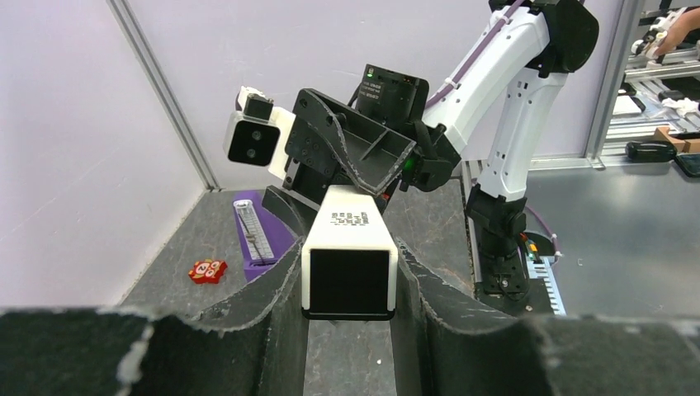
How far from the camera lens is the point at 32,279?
61.0cm

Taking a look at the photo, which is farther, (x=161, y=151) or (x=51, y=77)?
(x=161, y=151)

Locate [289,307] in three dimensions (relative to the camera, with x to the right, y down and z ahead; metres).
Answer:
(-0.017, 0.027, 0.089)

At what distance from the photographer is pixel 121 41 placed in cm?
80.9

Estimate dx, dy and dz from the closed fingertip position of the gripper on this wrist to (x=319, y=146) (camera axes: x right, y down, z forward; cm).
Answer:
(-2.8, -6.3, 14.7)

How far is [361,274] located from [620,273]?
657 mm

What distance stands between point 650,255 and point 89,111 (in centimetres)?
109.7

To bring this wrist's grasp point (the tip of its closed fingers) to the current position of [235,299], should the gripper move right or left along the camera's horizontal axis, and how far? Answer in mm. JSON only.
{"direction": "left", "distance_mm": 26}

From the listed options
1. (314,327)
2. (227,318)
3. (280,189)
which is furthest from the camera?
(314,327)

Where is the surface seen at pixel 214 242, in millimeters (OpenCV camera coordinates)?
(-335, 104, 842)

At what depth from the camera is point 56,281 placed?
25.39 inches

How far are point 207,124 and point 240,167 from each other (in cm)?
15.0

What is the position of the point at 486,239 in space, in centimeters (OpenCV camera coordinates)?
(23.2, 7.3, 62.8)

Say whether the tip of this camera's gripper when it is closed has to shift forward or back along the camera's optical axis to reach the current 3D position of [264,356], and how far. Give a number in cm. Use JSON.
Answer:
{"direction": "back", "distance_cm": 8.4}

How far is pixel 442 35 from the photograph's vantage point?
28.82 inches

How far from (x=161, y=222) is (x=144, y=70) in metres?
0.38

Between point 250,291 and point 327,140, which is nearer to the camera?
point 250,291

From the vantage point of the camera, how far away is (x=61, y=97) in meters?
0.67

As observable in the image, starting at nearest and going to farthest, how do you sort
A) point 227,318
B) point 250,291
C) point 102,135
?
point 227,318, point 250,291, point 102,135

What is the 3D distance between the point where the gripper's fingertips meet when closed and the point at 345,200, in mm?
38

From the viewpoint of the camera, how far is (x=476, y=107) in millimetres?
416

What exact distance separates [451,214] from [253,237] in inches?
16.39

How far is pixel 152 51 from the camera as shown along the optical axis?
2.807ft

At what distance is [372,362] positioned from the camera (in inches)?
21.48

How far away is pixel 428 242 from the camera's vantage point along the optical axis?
72.2 centimetres

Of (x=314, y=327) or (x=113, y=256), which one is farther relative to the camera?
(x=113, y=256)

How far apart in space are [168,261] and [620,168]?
3.438 feet
